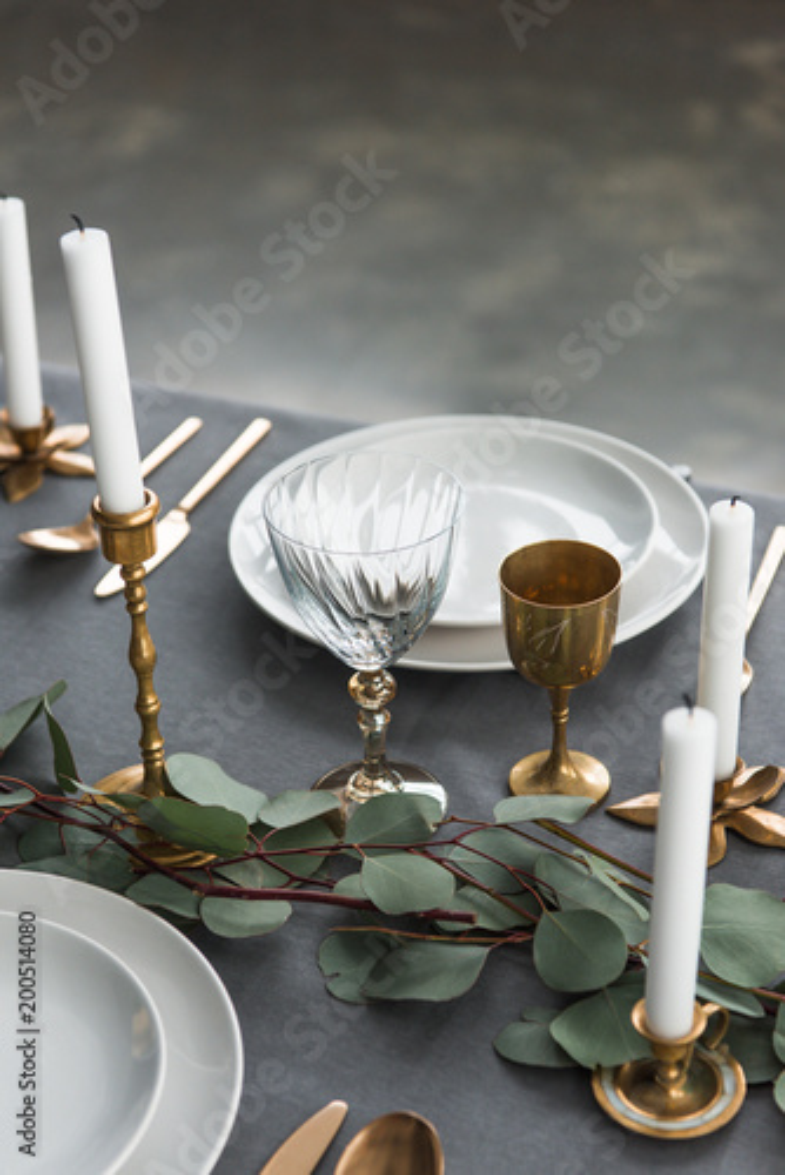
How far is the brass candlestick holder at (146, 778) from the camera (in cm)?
118.8
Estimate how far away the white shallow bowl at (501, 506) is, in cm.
140.6
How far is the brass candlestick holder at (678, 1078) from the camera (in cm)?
108.7
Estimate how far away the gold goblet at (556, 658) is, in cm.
123.1
